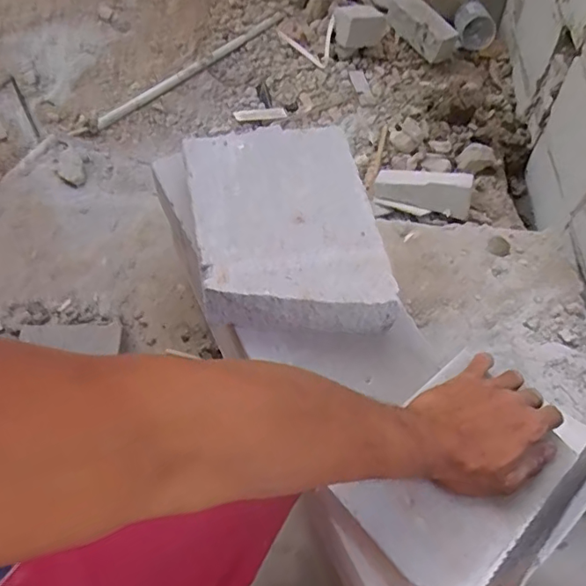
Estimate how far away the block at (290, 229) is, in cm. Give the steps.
Endpoints: (194, 233), (380, 233)
Physical size ≈ 21.5 cm
Size in the image = 380 - 194 = 186 px
Focal length ≈ 540 px
Distance = focal length × physical size / size in the image = 540 × 21.5 / 186 = 62.4 cm
